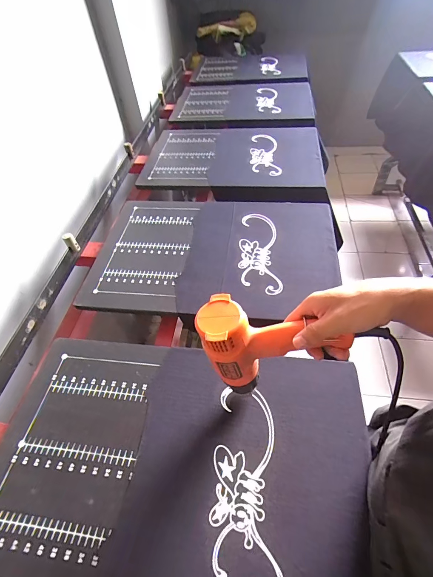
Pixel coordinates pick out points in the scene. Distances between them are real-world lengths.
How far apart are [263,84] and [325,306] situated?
5.291 feet

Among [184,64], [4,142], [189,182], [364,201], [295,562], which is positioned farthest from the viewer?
[364,201]

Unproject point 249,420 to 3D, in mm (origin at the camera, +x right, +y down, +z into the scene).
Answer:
(56, 220, 500)

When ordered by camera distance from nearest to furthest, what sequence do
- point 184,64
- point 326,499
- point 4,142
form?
point 326,499 < point 4,142 < point 184,64

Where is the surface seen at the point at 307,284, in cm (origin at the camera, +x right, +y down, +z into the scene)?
(20.5, -0.8, 67.7)

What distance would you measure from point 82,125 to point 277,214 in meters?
0.939

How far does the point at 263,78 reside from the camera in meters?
1.609

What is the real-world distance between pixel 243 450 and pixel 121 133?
1288mm

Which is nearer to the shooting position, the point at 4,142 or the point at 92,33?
the point at 92,33

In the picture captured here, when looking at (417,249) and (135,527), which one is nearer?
(135,527)

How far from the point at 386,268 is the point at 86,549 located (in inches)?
82.82

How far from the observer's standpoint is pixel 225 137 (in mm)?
1190

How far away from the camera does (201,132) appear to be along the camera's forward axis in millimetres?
1236

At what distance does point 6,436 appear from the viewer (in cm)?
51.3

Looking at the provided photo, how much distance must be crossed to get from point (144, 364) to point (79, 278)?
584 mm

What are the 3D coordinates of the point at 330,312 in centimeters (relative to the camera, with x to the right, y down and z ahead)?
(12.8, 2.7, 33.7)

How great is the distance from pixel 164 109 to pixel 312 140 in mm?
792

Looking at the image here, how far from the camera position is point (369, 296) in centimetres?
31.9

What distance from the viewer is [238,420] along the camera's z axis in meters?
0.502

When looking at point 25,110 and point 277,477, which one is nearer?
point 277,477

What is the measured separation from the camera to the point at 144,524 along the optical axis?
0.426 metres

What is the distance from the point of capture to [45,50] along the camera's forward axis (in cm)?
115.5

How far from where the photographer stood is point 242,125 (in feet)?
4.265
